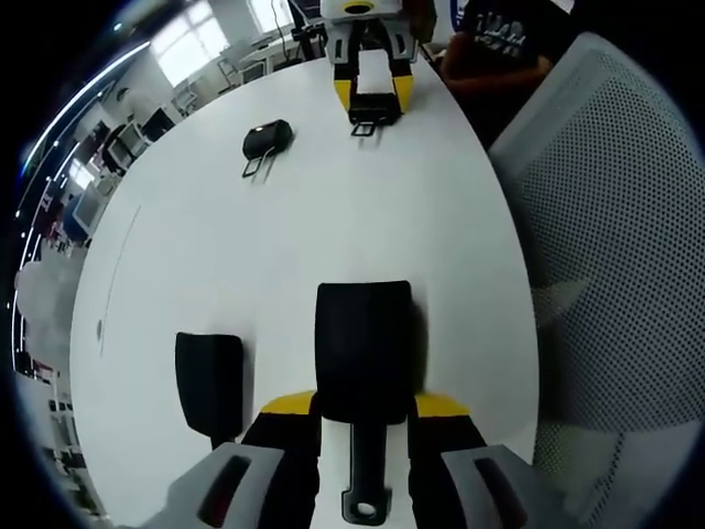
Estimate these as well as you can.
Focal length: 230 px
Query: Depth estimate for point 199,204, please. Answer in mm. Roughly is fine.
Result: 215
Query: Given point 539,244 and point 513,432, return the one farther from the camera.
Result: point 539,244
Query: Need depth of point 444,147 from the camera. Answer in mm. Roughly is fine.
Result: 186
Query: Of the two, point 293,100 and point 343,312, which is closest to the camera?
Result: point 343,312
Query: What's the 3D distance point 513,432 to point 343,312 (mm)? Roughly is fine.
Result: 136
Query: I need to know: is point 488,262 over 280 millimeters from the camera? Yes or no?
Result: no
